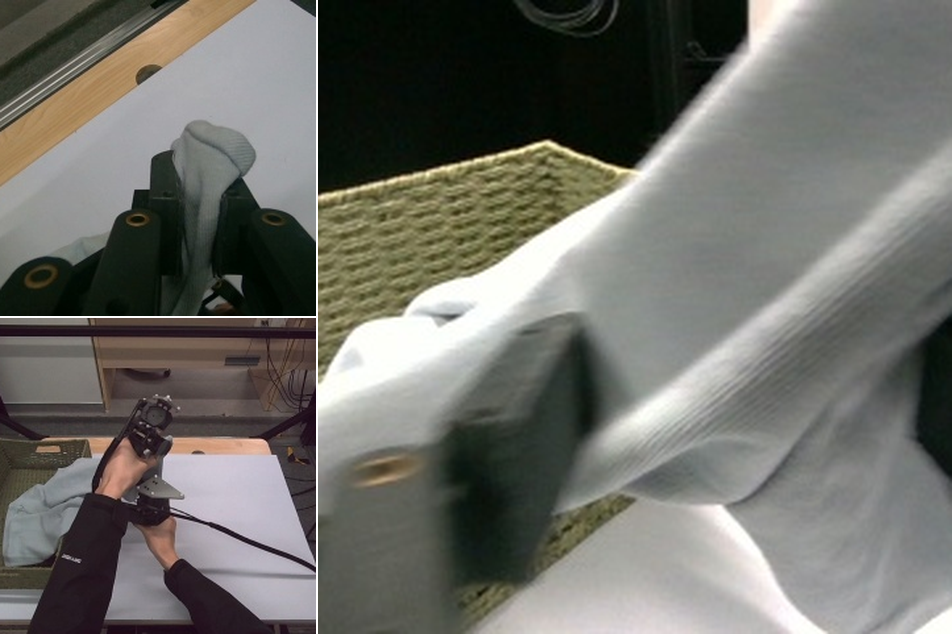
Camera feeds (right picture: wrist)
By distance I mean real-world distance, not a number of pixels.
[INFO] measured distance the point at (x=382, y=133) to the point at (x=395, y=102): 64 millimeters.
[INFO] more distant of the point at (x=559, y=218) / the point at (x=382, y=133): The point at (x=382, y=133).
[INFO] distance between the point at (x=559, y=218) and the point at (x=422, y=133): 807 millimeters.
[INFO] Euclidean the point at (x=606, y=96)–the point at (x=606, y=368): 1440 millimeters.
